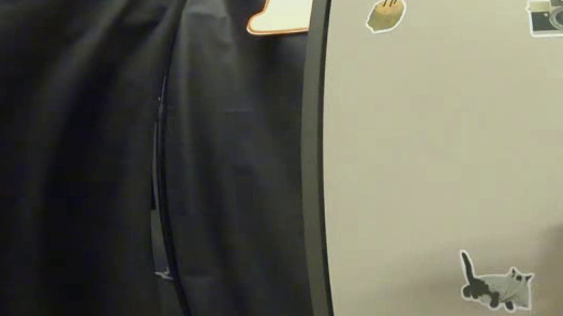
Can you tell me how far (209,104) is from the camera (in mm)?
711

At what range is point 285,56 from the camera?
66.8cm

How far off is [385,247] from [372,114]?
4.74 inches

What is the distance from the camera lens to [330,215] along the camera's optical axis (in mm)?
278

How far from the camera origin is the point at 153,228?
0.710 metres

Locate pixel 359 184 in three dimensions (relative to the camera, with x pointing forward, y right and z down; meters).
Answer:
(0.264, 0.061, 0.024)

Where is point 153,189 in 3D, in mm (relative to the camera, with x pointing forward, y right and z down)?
(711, -284, 64)

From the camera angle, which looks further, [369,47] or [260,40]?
[260,40]

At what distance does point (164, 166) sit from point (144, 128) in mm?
102

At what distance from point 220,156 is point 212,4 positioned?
0.405m

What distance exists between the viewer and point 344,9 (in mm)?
288

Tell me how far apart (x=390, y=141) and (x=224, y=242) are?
53.3cm

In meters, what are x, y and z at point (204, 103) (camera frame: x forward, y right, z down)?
(0.713, -0.171, -0.129)

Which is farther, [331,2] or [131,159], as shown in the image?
[131,159]

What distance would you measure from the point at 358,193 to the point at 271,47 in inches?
20.17

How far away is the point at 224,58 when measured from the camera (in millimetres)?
714

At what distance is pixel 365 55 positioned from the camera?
0.270 m

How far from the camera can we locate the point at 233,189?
2.276ft

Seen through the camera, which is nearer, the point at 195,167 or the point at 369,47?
the point at 369,47

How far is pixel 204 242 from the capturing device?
68.8 centimetres

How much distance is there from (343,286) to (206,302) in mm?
516
